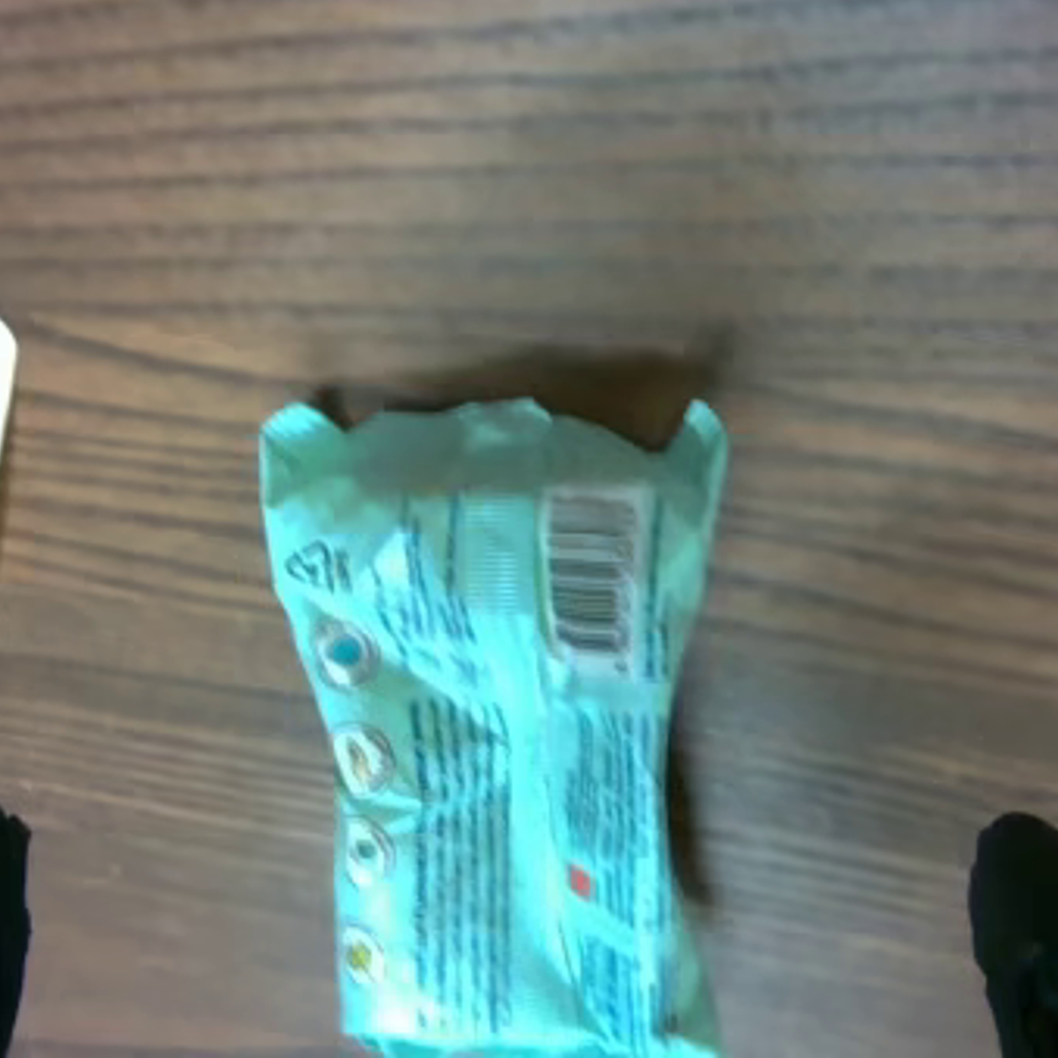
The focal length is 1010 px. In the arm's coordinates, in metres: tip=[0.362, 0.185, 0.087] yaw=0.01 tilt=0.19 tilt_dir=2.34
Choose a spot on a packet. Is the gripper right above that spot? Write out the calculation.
Packet: at (507, 713)
Spot straight below the gripper: (580, 609)
Gap right in the image: about -0.012 m
Gap up in the image: about -0.022 m
Image right, in the arm's axes = (cos(yaw), sin(yaw)) = (cos(0.01), sin(0.01)) = (1.000, 0.010)
Image up, in the arm's axes = (-sin(yaw), cos(yaw)) = (-0.010, 1.000)
Move = gap right * image right + gap up * image up = -0.012 * (1.000, 0.010) + (-0.022) * (-0.010, 1.000) = (-0.012, -0.022) m
Target = tip + move = (0.362, 0.185) + (-0.012, -0.022) = (0.350, 0.163) m
Distance to move = sqrt((-0.012)^2 + (-0.022)^2) = 0.025 m
Lined up (within 0.02 m)? 0.025 >= 0.02, so no
